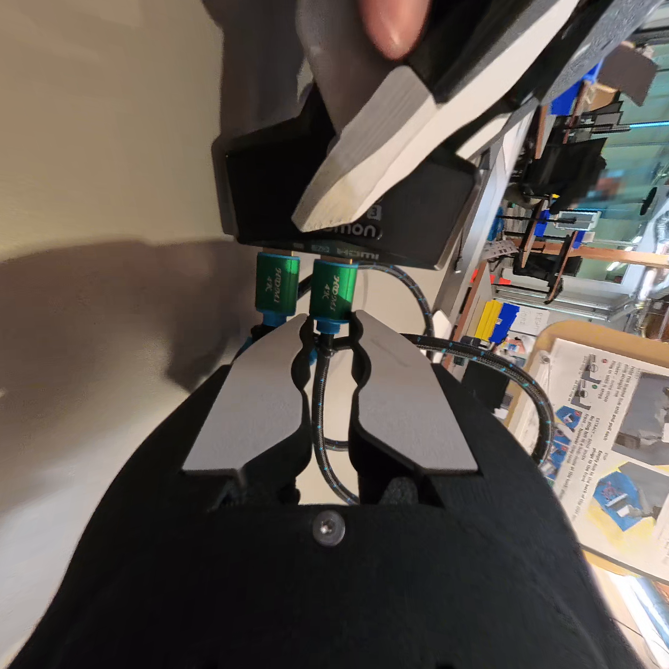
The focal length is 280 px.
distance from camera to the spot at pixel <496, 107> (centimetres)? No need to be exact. 11 centimetres
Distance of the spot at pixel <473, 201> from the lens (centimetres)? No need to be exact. 11 centimetres
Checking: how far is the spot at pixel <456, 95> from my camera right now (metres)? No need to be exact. 0.07 metres
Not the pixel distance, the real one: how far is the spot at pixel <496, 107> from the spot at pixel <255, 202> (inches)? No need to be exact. 4 inches
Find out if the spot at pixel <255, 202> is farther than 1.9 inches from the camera yes
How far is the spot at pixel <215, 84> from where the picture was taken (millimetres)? 107 millimetres
